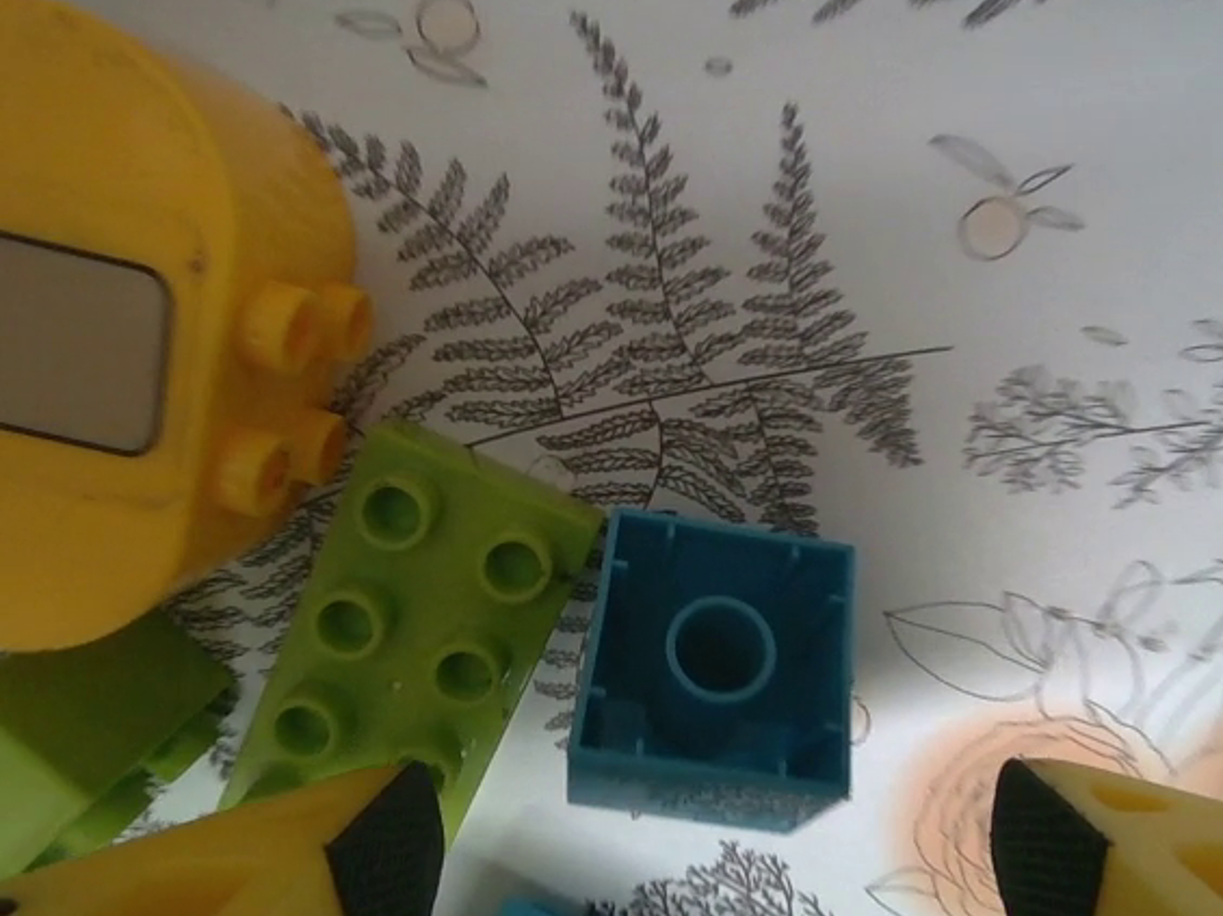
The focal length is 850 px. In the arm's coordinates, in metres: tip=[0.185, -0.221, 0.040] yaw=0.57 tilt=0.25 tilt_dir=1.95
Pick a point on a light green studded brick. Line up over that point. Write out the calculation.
Light green studded brick: pixel (414, 609)
Going straight down, the gripper lands at: (715, 797)
Error right in the picture ≈ -0.037 m
Error up in the picture ≈ 0.017 m
Picture right, in the arm's axes = (cos(yaw), sin(yaw)) = (cos(0.57), sin(0.57)) = (0.842, 0.540)
Picture up, in the arm's axes = (-sin(yaw), cos(yaw)) = (-0.540, 0.842)
Move = error right * picture right + error up * picture up = -0.037 * (0.842, 0.540) + 0.017 * (-0.540, 0.842) = (-0.040, -0.006) m
Target = tip + move = (0.185, -0.221) + (-0.040, -0.006) = (0.145, -0.227) m
Length of the move = sqrt((-0.040)^2 + (-0.006)^2) = 0.040 m
Lined up before the move (within 0.02 m)? 0.040 >= 0.02, so no
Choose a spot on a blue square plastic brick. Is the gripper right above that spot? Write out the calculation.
Blue square plastic brick: pixel (713, 670)
Going straight down, the gripper lands at: (715, 797)
Error right in the picture ≈ 0.001 m
Error up in the picture ≈ 0.008 m
Picture right, in the arm's axes = (cos(yaw), sin(yaw)) = (cos(0.57), sin(0.57)) = (0.842, 0.540)
Picture up, in the arm's axes = (-sin(yaw), cos(yaw)) = (-0.540, 0.842)
Move = error right * picture right + error up * picture up = 0.001 * (0.842, 0.540) + 0.008 * (-0.540, 0.842) = (-0.003, 0.007) m
Target = tip + move = (0.185, -0.221) + (-0.003, 0.007) = (0.182, -0.214) m
Length of the move = sqrt((-0.003)^2 + 0.007^2) = 0.008 m
Lined up (within 0.02 m)? 0.008 < 0.02, so yes
